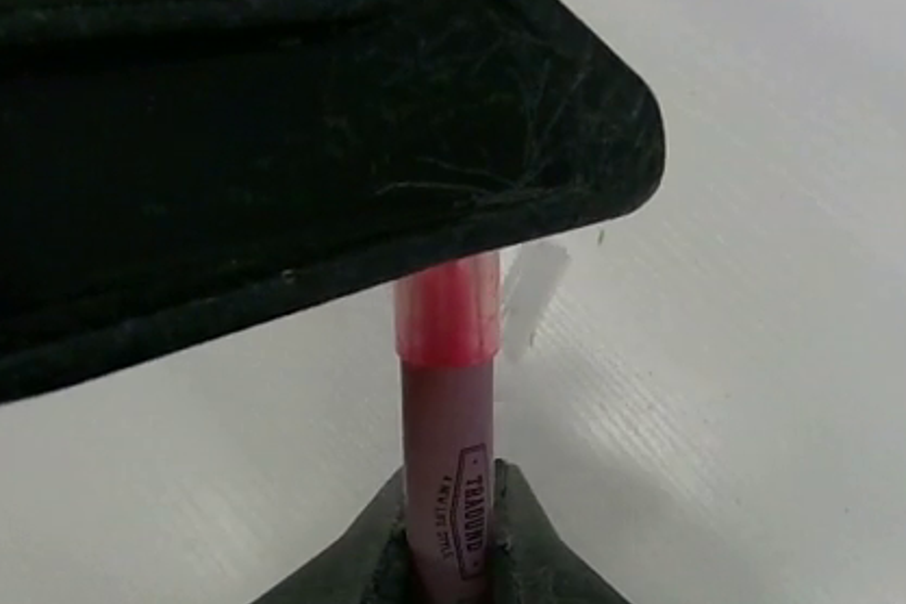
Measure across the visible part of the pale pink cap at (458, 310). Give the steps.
Actual size ≈ 1.1 cm
Opposite edges: (395, 312), (497, 309)
Size in pixels = sqrt((497 - 395)^2 + (312 - 309)^2) = 102 px
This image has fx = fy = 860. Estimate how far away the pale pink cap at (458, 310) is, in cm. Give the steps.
Depth = focal length * actual size / size in pixels = 860 * 1.1 / 102 = 9.3 cm
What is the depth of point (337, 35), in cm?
6.9
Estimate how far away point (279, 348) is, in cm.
30.7
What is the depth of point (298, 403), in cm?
30.2
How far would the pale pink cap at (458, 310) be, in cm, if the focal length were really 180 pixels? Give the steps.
Depth = focal length * actual size / size in pixels = 180 * 1.1 / 102 = 1.9 cm
